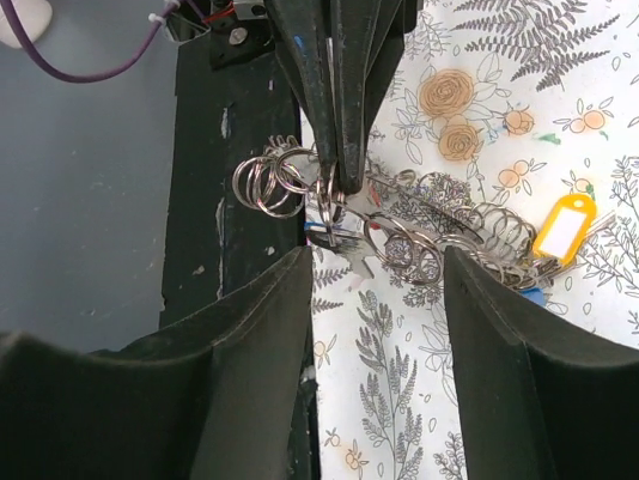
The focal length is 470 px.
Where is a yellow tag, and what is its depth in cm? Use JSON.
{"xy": [560, 240], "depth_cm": 25.5}
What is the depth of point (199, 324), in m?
0.084
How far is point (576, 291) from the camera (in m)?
0.247
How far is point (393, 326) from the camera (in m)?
0.277
